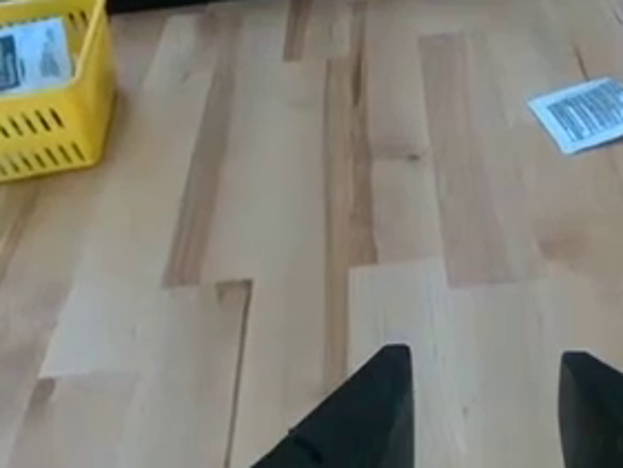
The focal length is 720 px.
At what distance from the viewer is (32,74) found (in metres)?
0.42

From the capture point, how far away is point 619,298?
0.28 m

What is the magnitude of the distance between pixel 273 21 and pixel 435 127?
0.17 metres

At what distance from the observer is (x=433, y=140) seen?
382 millimetres

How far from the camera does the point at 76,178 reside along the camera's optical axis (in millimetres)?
416

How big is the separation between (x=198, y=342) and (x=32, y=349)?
0.245 feet

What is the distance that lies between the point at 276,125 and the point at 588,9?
218 mm

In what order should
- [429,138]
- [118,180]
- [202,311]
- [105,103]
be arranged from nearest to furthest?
[202,311]
[429,138]
[118,180]
[105,103]

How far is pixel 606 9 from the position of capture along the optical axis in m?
0.45

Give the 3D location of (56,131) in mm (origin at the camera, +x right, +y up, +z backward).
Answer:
(-129, 52, -398)

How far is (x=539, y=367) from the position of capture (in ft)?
0.88

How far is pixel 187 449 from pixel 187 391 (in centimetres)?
2.6

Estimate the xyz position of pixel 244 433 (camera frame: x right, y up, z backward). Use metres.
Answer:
(-0.024, -0.075, -0.276)

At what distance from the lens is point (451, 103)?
1.318 ft

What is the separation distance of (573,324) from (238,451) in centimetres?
13.9

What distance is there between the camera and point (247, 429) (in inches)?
10.94

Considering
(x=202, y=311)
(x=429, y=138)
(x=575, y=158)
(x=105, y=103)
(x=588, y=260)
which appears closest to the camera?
(x=588, y=260)

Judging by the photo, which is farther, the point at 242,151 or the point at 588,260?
the point at 242,151

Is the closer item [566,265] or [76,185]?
[566,265]

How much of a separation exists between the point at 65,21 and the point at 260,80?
11.9 cm

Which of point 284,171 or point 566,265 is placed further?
point 284,171

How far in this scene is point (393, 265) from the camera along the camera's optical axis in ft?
1.06

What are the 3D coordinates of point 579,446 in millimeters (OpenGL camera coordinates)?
(35, -28, -88)
